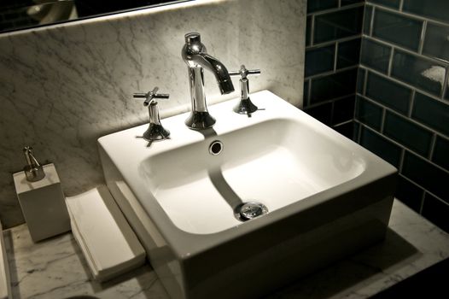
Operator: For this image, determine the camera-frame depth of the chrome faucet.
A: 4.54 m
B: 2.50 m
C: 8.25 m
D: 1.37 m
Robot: D
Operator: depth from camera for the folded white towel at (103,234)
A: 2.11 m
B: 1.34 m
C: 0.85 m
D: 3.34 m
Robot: B
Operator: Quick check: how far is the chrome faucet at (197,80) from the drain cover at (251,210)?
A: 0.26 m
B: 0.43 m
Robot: A
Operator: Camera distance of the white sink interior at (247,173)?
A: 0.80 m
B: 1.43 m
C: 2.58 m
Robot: B
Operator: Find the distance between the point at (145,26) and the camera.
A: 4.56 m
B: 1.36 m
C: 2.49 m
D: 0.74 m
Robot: B
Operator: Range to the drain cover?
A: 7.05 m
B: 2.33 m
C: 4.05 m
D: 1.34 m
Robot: D
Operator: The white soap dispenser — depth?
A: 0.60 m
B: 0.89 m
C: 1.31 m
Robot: C
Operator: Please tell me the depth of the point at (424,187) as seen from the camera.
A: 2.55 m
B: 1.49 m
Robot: B
